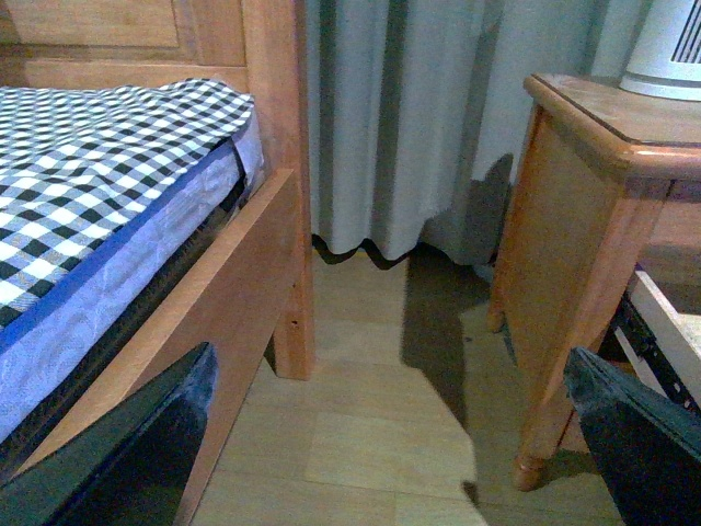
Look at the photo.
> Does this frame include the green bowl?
no
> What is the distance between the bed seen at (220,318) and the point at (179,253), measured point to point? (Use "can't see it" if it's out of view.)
about 2.4 inches
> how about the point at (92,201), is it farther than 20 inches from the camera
no
